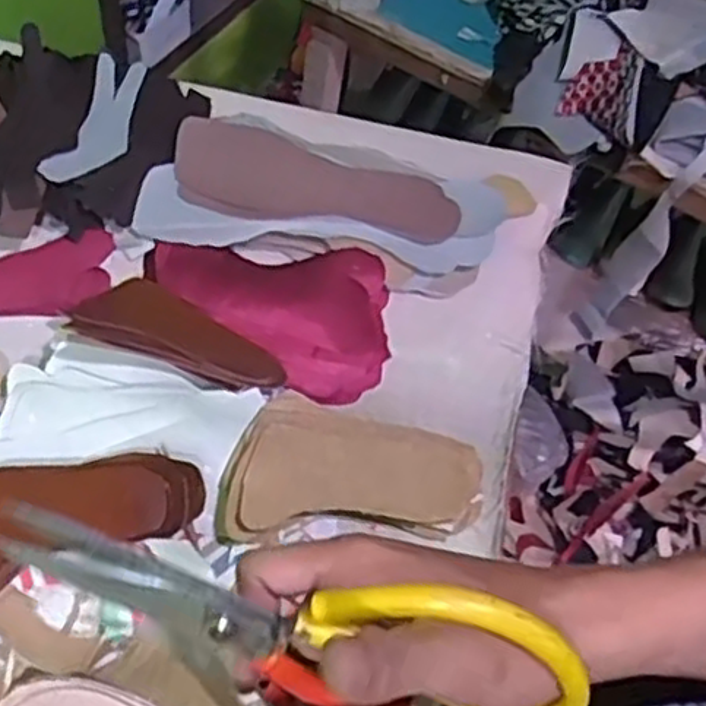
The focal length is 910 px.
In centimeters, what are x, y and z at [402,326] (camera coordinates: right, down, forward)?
(4.2, -2.4, 78.2)

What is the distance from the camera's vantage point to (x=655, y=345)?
168.1cm

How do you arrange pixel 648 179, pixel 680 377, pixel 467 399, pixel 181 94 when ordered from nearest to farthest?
pixel 467 399, pixel 181 94, pixel 648 179, pixel 680 377

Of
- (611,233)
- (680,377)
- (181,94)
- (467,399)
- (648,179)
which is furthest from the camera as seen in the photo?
(680,377)

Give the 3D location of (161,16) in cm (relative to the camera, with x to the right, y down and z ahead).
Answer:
(-32.5, -57.0, 147.4)

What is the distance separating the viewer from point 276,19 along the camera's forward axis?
173.9 cm

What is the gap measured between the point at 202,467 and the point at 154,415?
53mm

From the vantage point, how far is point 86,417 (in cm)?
68.8

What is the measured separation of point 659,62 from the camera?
1.024 metres

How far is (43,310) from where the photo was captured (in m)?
0.759

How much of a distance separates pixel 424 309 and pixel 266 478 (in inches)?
8.96

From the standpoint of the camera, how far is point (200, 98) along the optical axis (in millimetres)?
835

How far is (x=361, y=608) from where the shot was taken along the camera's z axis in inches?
12.45

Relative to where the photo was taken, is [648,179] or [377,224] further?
[648,179]

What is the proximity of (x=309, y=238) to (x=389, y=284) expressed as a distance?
0.265ft

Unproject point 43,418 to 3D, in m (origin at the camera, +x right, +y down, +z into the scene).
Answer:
(-0.238, 0.050, 0.688)

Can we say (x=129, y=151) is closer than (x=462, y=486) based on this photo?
No

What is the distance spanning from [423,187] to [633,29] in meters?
0.421

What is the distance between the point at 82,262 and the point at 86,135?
111 millimetres

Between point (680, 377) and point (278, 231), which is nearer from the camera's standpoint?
point (278, 231)

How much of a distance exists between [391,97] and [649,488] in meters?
0.767

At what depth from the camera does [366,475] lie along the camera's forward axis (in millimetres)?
661

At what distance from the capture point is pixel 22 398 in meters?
0.688
